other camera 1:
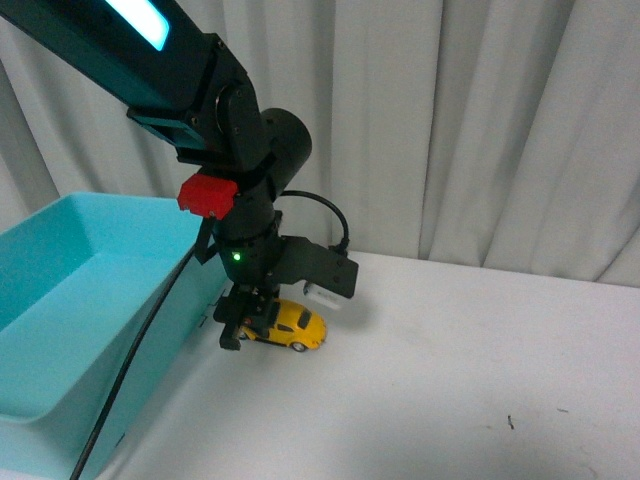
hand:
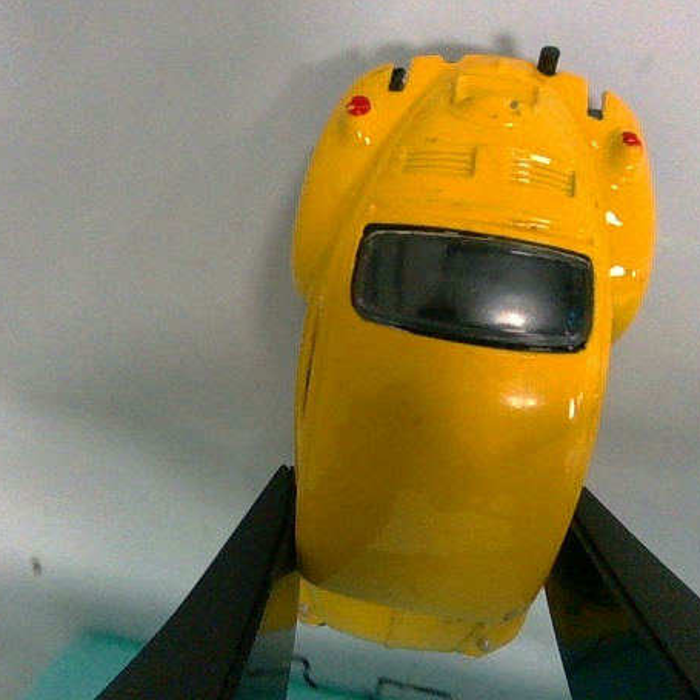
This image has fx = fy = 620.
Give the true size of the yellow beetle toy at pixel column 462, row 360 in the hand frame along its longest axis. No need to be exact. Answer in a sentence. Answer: The estimate for the length of the yellow beetle toy at pixel column 462, row 360 in the hand frame is 8 cm.
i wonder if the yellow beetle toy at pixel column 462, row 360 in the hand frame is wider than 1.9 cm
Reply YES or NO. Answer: YES
